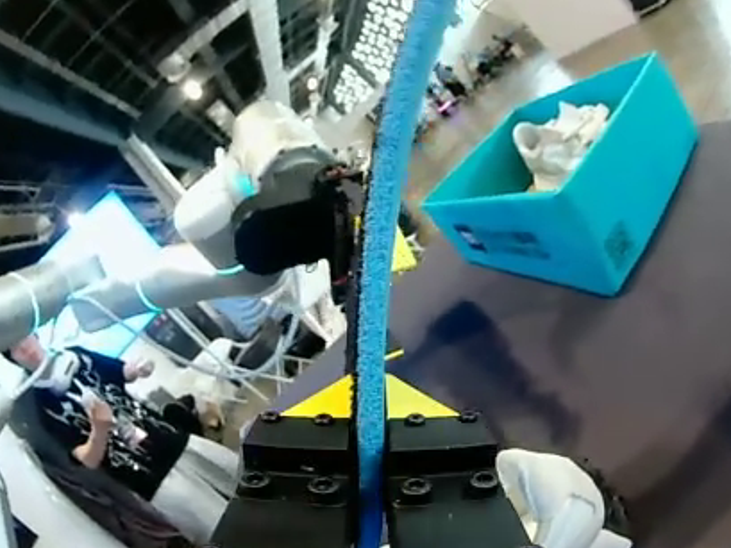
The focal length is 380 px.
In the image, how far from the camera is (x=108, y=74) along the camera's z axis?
436.5 centimetres

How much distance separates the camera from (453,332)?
0.544m

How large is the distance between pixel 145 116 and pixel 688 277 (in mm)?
7685

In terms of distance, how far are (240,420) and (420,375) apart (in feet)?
11.604

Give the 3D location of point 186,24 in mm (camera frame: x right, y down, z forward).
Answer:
(-2969, -3989, 4621)

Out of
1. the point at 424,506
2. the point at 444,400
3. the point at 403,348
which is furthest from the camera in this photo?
the point at 403,348

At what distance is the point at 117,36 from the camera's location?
384.4 centimetres

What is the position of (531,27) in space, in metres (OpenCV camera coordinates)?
(2.559, -3.716, 4.433)

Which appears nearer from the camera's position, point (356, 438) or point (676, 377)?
point (356, 438)

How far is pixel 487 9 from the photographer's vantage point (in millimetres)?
5186

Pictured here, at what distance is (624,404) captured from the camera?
9.64 inches

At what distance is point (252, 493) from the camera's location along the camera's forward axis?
0.067 m

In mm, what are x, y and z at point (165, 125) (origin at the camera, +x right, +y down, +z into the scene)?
(-4065, -2892, 6380)

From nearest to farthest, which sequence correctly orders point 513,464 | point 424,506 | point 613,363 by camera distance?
point 424,506, point 513,464, point 613,363

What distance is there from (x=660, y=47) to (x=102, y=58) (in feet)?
23.456

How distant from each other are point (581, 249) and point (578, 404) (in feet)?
0.497

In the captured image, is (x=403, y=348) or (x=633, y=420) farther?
(x=403, y=348)

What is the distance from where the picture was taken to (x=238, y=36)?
5786 mm

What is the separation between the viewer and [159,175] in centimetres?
606.7

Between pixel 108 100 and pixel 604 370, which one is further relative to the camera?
pixel 108 100

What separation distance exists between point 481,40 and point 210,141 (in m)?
6.095

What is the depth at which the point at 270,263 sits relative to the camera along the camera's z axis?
31.7cm

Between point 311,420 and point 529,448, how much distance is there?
28.8cm
